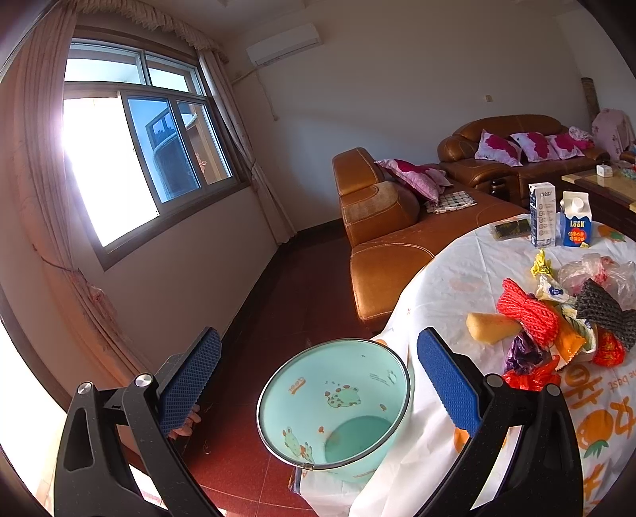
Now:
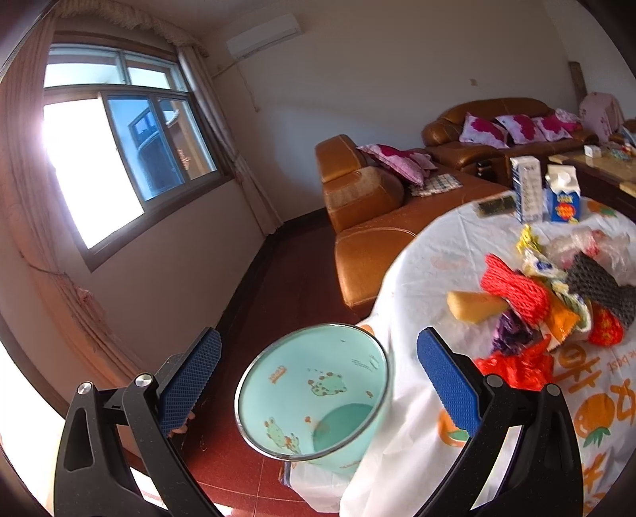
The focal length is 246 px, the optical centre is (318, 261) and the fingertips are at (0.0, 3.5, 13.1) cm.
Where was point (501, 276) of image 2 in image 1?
[516, 300]
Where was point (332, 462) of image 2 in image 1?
[346, 471]
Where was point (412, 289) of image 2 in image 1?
[431, 309]
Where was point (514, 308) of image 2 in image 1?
[527, 330]
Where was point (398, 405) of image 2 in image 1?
[418, 419]
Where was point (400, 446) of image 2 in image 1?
[417, 457]
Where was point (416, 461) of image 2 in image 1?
[432, 470]
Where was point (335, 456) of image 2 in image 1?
[352, 465]
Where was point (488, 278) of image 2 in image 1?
[504, 302]
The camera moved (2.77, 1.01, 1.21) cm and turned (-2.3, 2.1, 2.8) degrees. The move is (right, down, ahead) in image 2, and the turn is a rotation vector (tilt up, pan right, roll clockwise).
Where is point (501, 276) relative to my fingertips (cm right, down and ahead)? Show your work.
In image 1: (516, 300)
Lens distortion: too large to triangulate
Depth by eye ≈ 23.6 cm
Right of the camera ≈ 22.1 cm
Down from the camera ≈ 1.8 cm
Offset = (right, down, depth) - fingertips = (22.1, 1.8, 23.6) - (0.0, 3.5, 13.1) = (22.1, -1.7, 10.5) cm
Would the fingertips close on that exact spot? no
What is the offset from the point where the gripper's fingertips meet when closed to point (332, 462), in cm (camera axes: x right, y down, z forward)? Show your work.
In image 1: (346, 471)
Lens distortion: too large to triangulate
Depth by eye ≈ 24.1 cm
Right of the camera ≈ 1.8 cm
Down from the camera ≈ 26.1 cm
Offset = (right, down, depth) - fingertips = (1.8, 26.1, 24.1) - (0.0, 3.5, 13.1) = (1.8, 22.6, 11.0) cm
Would the fingertips close on that exact spot? no
